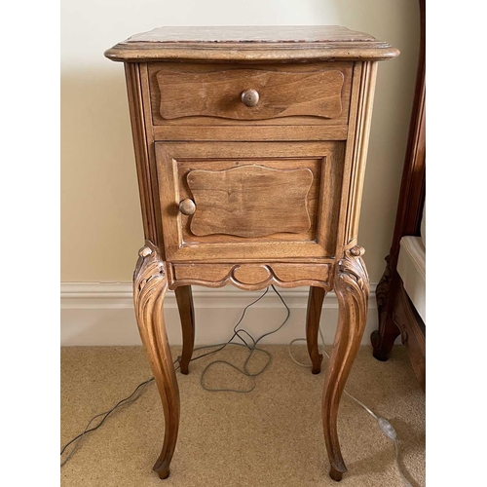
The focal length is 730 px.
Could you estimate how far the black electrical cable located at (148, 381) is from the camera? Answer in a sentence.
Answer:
The black electrical cable located at (148, 381) sits 1.59 m from the camera.
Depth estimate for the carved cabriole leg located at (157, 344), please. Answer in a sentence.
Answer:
Looking through the camera, the carved cabriole leg located at (157, 344) is about 1.22 m away.
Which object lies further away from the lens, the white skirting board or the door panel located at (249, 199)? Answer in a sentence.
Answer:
For the white skirting board versus the door panel located at (249, 199), the deeper object is the white skirting board.
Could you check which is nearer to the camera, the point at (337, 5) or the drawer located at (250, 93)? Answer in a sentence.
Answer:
Of the point at (337, 5) and the drawer located at (250, 93), the camera is closer to the drawer located at (250, 93).
